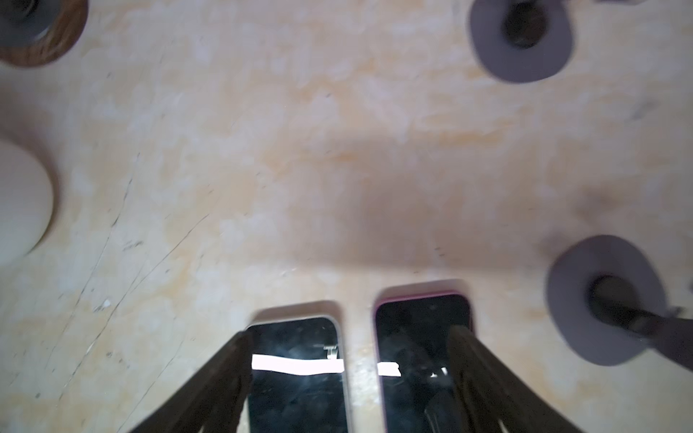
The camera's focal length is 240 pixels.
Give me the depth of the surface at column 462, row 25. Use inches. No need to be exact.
8 inches
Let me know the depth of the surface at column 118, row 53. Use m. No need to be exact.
0.21 meters
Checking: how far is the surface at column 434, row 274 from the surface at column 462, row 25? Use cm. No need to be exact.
19 centimeters
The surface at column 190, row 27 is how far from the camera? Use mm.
206 millimeters
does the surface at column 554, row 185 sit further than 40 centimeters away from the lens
no
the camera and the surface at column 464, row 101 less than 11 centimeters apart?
no
